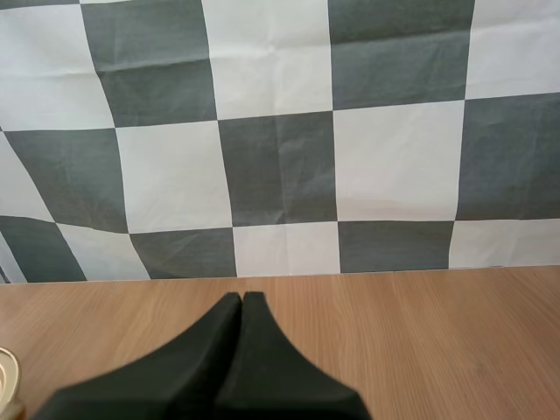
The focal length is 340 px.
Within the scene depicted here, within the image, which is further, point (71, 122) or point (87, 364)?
point (71, 122)

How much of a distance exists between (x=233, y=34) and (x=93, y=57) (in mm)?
191

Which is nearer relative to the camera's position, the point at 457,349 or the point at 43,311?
the point at 457,349

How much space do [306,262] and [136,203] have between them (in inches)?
10.71

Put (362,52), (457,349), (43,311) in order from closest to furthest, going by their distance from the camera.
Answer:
(457,349)
(362,52)
(43,311)

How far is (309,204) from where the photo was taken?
48.6cm

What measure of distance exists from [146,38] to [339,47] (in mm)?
246

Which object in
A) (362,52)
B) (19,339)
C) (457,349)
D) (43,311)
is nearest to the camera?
(457,349)

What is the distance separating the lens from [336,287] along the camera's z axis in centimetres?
48.2

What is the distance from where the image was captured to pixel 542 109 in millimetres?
389

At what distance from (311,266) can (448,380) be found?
0.231 m

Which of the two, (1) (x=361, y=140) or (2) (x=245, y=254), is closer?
(1) (x=361, y=140)

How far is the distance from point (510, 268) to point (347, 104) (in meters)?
0.330

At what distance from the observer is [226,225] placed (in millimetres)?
510

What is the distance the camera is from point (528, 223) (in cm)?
44.6

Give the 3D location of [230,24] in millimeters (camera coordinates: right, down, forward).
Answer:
(-64, -236, 418)

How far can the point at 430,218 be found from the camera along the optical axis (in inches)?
18.27

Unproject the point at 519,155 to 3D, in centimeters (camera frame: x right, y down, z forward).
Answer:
(29.1, -7.2, 41.2)

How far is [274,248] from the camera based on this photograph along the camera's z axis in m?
0.512

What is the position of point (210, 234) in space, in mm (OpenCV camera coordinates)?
(-109, 32, 515)

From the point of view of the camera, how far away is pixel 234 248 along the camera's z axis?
51.7cm

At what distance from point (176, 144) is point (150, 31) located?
145mm

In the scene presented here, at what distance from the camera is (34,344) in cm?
43.0
